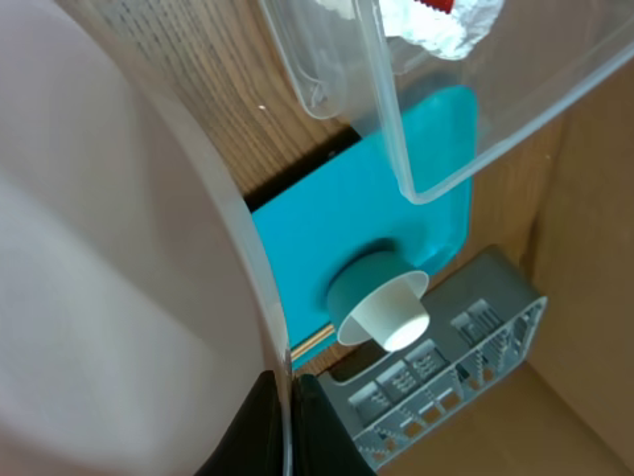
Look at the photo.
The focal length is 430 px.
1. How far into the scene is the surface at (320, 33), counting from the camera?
240 mm
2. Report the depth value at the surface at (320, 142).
317 mm
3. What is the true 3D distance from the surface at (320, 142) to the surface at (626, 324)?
608 mm
